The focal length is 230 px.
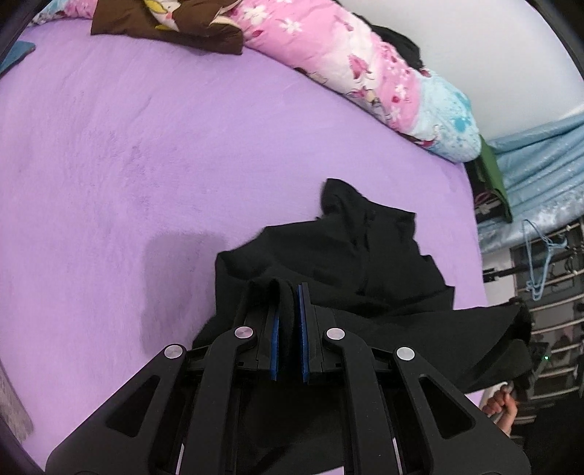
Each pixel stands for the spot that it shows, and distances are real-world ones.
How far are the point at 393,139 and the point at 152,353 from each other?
0.712 meters

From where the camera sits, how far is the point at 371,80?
45.0 centimetres

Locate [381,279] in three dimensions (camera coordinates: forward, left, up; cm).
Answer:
(32.9, -14.5, -6.5)

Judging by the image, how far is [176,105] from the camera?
0.288 meters

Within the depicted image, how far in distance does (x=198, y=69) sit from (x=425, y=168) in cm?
67.7

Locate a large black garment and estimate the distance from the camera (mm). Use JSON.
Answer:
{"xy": [350, 255], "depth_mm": 305}

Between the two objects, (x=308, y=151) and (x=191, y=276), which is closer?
(x=191, y=276)

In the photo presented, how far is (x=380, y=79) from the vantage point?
0.459m

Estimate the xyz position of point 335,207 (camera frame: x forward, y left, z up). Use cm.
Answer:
(32.6, -6.9, 4.4)

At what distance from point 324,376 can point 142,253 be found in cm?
23.9

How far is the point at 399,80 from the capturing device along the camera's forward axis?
1.610 ft

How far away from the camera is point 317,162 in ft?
1.262

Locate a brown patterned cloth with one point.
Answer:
(164,22)

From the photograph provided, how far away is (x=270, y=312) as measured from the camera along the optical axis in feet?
0.294

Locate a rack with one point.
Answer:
[548, 292]

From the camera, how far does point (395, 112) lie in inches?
20.43

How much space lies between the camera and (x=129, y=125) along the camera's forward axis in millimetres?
244

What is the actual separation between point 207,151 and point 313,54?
372 millimetres

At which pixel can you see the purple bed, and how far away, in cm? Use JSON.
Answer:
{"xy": [145, 154], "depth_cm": 25.0}

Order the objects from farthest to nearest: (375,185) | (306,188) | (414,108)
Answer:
(414,108)
(375,185)
(306,188)

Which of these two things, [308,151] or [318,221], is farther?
[308,151]
